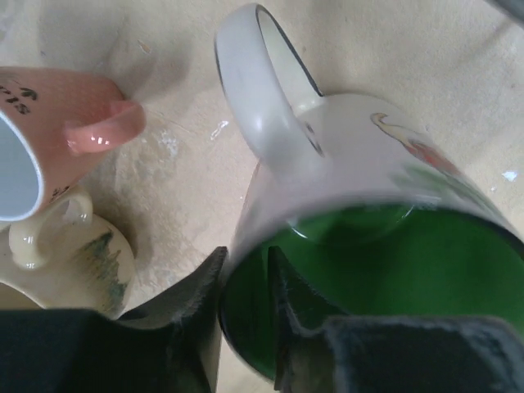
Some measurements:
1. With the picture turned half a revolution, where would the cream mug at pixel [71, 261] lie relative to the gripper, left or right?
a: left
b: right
b
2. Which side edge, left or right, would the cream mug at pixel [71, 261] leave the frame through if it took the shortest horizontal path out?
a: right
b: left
b
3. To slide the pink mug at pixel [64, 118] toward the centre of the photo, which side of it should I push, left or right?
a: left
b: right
a
